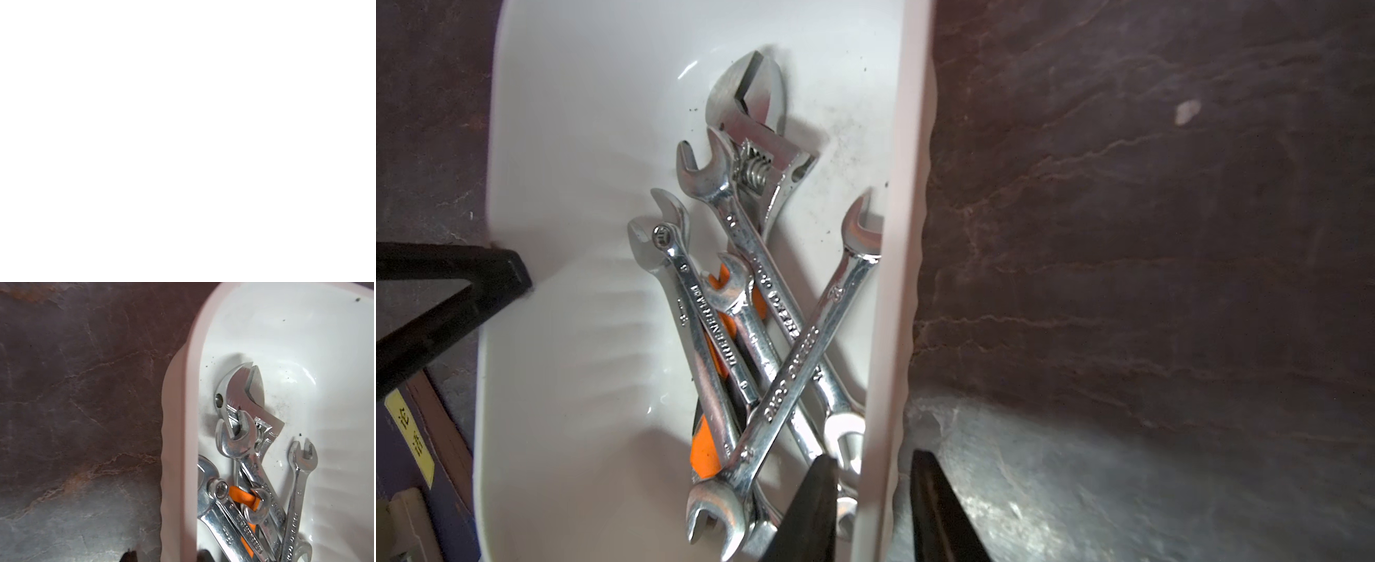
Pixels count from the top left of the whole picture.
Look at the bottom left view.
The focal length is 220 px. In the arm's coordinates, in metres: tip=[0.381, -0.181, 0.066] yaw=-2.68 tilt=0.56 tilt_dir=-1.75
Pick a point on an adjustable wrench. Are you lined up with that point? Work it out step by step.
Adjustable wrench: pixel (242, 390)
Where the gripper would land: (165, 561)
Gap right in the image ≈ 0.070 m
Gap up in the image ≈ 0.078 m
Image right, in the arm's axes = (cos(yaw), sin(yaw)) = (cos(-2.68), sin(-2.68)) = (-0.895, -0.445)
Image up, in the arm's axes = (-sin(yaw), cos(yaw)) = (0.445, -0.895)
Move = gap right · image right + gap up · image up = 0.070 · (-0.895, -0.445) + 0.078 · (0.445, -0.895) = (-0.028, -0.101) m
New position = tip + move = (0.381, -0.181) + (-0.028, -0.101) = (0.353, -0.282) m
Distance to move = √((-0.028)² + (-0.101)²) = 0.105 m
Lined up (within 0.02 m)? 0.105 ≥ 0.02, so no
